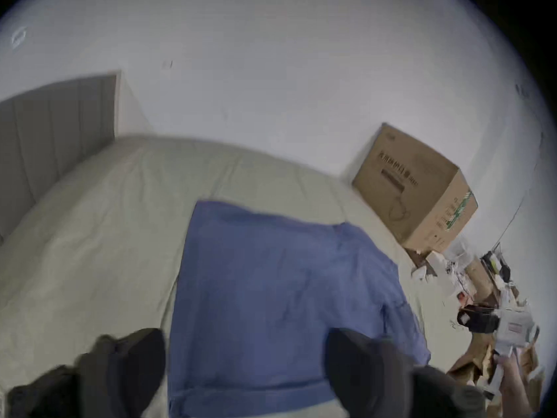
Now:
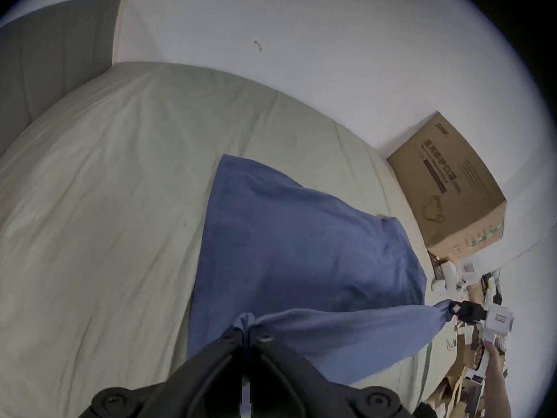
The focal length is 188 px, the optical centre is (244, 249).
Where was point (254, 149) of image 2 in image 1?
[223, 192]
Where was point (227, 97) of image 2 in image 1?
[205, 160]
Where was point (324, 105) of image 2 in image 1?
[284, 152]
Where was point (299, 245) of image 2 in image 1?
[255, 244]
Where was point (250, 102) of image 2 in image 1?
[221, 162]
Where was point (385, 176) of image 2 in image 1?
[346, 196]
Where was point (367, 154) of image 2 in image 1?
[326, 182]
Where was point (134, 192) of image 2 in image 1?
[147, 220]
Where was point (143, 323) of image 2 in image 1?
[152, 284]
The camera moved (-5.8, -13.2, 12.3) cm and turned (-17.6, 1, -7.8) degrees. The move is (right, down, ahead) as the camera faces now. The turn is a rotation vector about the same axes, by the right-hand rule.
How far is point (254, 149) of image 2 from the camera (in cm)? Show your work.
In image 1: (223, 192)
Lens distortion: too large to triangulate
Estimated depth ≈ 34.7 cm
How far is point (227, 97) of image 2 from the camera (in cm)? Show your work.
In image 1: (205, 160)
Lens distortion: too large to triangulate
Estimated depth ≈ 42.5 cm
